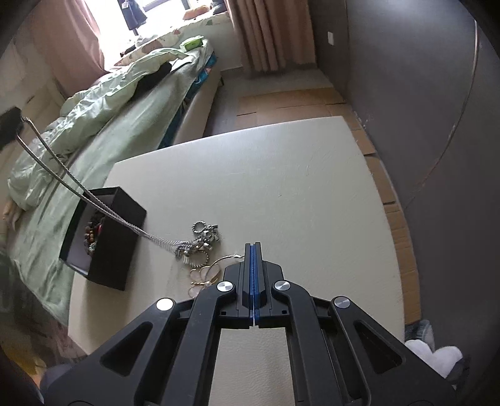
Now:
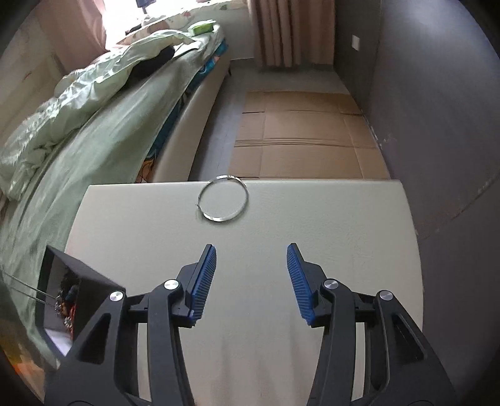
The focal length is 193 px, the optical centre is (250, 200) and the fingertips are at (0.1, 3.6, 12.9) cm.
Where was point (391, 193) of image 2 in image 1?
[340, 124]
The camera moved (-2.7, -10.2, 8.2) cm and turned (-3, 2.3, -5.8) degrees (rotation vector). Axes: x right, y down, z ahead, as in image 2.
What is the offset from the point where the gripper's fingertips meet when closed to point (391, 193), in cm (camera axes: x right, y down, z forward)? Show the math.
Match in image 1: (340, 124)
Lens distortion: too large to triangulate
Estimated depth ~ 15.6 cm
Right of the camera ~ 14.2 cm
Down from the camera ~ -0.7 cm
From the fingertips = (right, down, depth) - fingertips = (14.2, -0.7, 15.6) - (0.1, 3.6, 12.9) = (14.1, -4.3, 2.7) cm
Is that point where the fingertips would close? no
